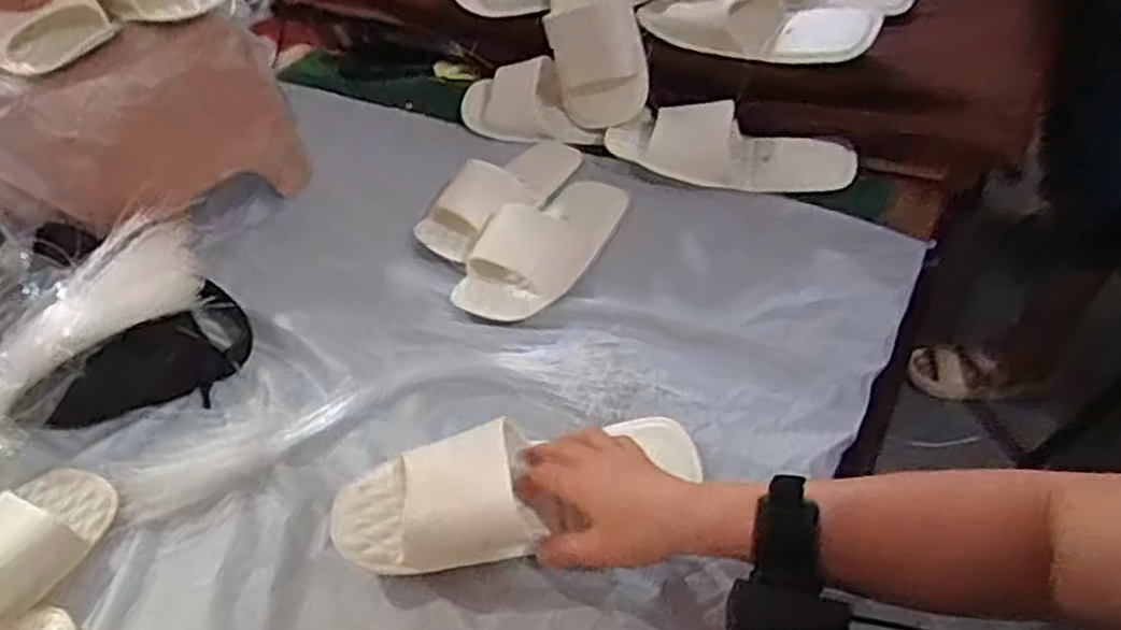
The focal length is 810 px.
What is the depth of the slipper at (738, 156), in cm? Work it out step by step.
Opposite edges: (604, 134), (858, 161)
Real size across the view ≈ 28.6 cm
Size in pixels = √((858 - 604)² + (161 - 134)²) = 255 px
Depth = focal length · real size / size in pixels = 810 · 28.6 / 255 = 90.8 cm
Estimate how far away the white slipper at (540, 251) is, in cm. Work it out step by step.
Opposite edges: (584, 180), (486, 319)
Real size across the view ≈ 17.0 cm
Size in pixels = √((584 - 486)² + (319 - 180)²) = 170 px
Depth = focal length · real size / size in pixels = 810 · 17.0 / 170 = 81.0 cm
